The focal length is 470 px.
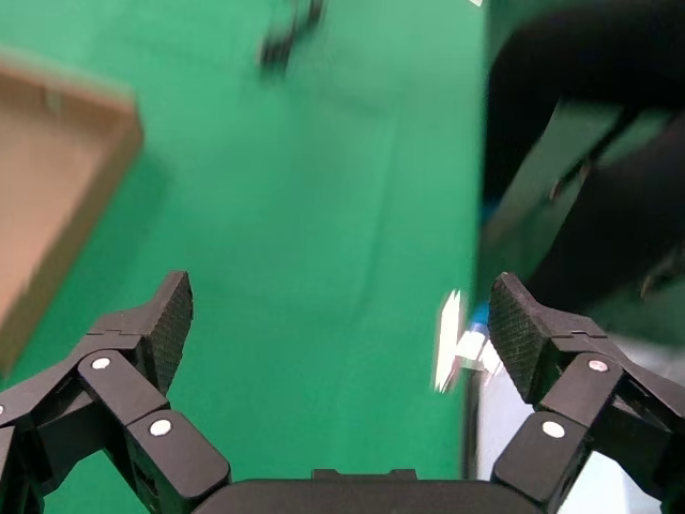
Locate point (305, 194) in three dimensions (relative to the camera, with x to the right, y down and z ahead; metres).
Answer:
(-0.033, -0.054, 0.404)

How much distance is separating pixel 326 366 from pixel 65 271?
20.3cm

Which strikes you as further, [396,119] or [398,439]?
[396,119]

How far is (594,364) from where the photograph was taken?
0.108 m

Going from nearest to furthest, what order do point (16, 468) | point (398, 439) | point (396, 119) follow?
1. point (16, 468)
2. point (398, 439)
3. point (396, 119)

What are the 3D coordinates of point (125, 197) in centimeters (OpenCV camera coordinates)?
(-17.6, -4.8, 36.7)

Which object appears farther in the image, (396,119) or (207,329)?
(396,119)

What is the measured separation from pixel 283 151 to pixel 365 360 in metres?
0.201

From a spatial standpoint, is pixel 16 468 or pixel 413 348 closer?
pixel 16 468

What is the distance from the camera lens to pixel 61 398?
0.317 ft

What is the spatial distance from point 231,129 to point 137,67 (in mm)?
116

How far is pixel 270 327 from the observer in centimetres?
34.4

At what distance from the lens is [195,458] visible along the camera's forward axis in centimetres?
7.6

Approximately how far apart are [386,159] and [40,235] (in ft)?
0.979

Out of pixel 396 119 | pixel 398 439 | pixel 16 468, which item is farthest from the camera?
pixel 396 119

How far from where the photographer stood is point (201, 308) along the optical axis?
13.32 inches

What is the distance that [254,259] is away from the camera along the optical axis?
14.39 inches

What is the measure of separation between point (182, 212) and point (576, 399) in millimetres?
335

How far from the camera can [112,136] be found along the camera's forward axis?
0.381m

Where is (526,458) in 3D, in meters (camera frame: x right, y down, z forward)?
(0.030, 0.034, 0.079)

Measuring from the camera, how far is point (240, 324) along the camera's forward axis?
0.339 m

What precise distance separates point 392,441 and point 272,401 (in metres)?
0.087

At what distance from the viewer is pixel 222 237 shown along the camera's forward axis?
1.211ft
